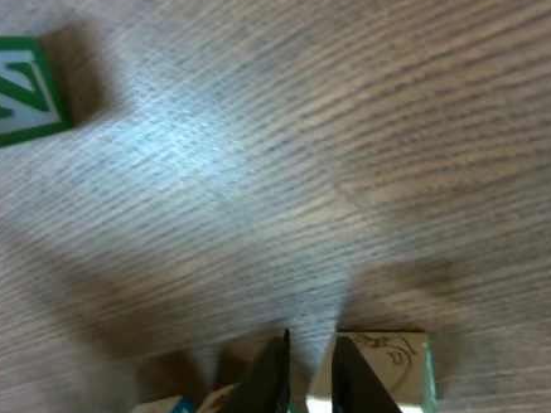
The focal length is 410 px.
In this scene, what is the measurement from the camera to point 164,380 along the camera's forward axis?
172 mm

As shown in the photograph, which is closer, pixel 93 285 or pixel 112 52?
pixel 112 52

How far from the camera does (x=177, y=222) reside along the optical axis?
0.459ft

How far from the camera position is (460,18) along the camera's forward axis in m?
0.089

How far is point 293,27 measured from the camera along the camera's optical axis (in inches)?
4.07

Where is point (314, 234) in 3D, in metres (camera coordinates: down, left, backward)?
(0.008, -0.012, -0.122)

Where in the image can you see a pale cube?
[388, 373]

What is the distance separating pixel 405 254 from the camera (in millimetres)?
113

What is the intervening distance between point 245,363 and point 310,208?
2.71 inches

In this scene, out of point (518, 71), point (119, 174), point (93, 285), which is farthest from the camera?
point (93, 285)

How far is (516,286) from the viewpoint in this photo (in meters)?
0.104

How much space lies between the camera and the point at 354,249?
0.119 meters

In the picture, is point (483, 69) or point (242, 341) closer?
point (483, 69)

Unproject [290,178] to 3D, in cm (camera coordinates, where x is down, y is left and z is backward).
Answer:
(-0.8, -0.5, -11.8)

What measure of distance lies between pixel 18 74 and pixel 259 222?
8.3cm

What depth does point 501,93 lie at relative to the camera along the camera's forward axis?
9.0 cm

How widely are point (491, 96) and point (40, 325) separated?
200mm

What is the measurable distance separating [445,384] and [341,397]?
7.0 centimetres
